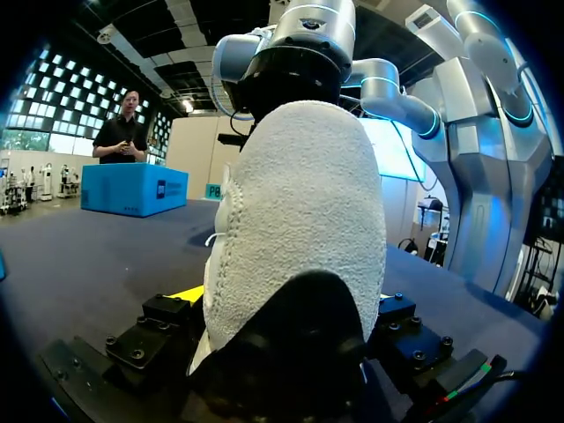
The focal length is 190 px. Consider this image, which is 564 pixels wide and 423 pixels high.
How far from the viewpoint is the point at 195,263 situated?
21.1 cm

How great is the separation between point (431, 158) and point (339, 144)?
685mm

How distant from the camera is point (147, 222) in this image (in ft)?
1.157

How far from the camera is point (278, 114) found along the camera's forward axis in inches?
2.51

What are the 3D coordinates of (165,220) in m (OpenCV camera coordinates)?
(-0.284, 0.012, 0.397)

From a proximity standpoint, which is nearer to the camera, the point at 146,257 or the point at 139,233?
the point at 146,257

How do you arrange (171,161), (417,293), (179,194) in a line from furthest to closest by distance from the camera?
(171,161) → (179,194) → (417,293)

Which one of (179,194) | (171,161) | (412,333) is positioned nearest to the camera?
(412,333)

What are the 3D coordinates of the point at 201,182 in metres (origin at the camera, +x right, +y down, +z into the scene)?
(-1.094, -0.455, 2.389)

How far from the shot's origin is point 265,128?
0.209 ft

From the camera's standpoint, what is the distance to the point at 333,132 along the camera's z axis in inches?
2.39

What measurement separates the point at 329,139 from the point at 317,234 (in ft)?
0.110

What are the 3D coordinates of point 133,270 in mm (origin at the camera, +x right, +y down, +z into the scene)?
(-161, 60, 151)

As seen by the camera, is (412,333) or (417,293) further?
(417,293)

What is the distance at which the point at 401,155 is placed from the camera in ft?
5.439

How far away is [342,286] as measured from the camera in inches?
1.95

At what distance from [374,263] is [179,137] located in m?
3.011

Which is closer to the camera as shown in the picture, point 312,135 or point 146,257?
point 312,135

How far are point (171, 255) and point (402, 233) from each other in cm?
301.5

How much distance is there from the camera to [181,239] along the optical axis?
0.943 feet

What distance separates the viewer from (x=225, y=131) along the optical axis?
2.341 m

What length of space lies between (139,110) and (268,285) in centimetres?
703.8

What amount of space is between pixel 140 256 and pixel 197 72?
579.0cm
